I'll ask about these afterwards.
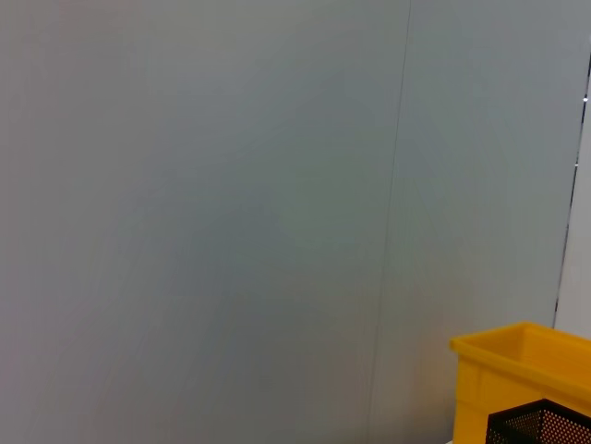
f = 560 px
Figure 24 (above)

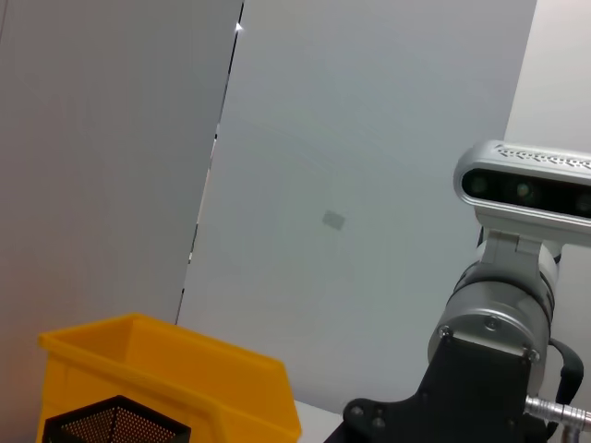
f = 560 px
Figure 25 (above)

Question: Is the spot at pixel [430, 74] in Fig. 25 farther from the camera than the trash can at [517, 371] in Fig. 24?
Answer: Yes.

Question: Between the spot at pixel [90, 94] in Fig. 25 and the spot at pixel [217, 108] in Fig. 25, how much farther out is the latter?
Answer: Roughly 10.0 inches.

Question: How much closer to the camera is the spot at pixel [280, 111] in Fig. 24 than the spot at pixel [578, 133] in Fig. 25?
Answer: 69.7 inches.

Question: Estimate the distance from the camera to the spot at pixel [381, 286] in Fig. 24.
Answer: Roughly 21.6 inches.

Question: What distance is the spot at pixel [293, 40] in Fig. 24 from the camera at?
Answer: Roughly 17.2 inches.

